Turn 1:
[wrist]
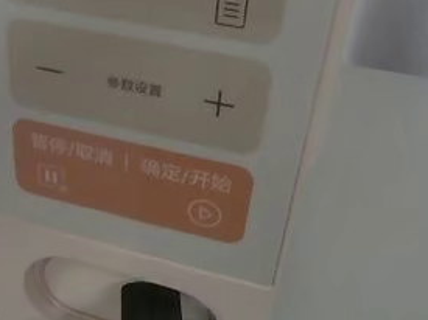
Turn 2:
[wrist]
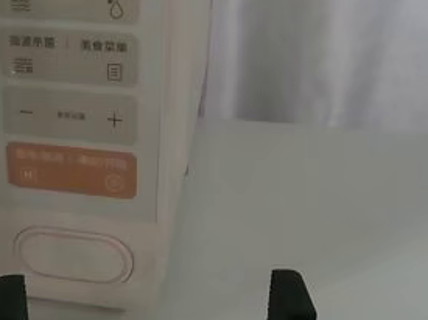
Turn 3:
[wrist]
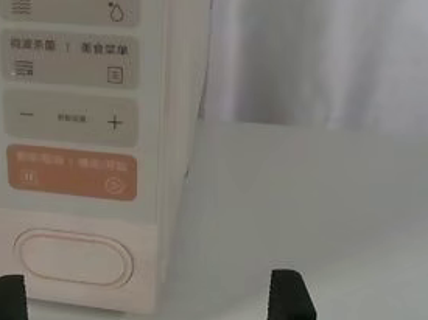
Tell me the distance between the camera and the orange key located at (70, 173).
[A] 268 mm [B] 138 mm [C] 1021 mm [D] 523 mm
A

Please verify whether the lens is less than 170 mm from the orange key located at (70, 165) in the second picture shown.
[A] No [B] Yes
A

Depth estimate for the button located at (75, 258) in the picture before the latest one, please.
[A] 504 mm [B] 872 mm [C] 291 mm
C

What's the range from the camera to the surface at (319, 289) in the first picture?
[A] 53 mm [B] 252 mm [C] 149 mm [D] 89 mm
B

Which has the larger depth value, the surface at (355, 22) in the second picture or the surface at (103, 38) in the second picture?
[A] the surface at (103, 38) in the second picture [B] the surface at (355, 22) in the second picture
B

